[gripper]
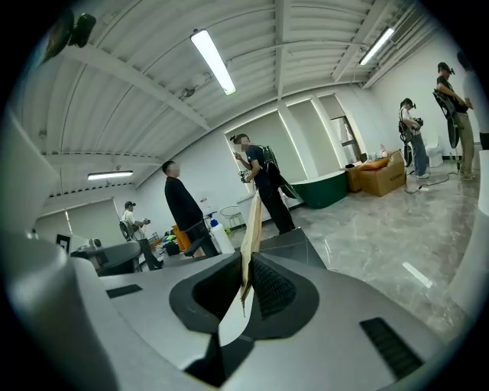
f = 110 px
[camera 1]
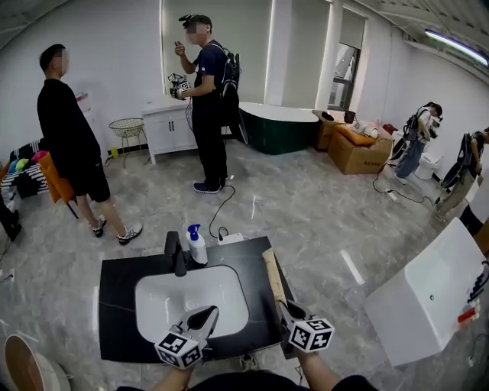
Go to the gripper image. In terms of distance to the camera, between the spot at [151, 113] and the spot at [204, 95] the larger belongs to the spot at [204, 95].
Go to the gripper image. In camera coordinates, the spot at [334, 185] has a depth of 2.02 meters.
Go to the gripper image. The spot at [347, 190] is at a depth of 2.14 meters.
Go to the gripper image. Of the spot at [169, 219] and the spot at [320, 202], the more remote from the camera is the spot at [169, 219].
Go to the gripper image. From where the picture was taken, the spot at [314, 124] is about 2.55 meters away.
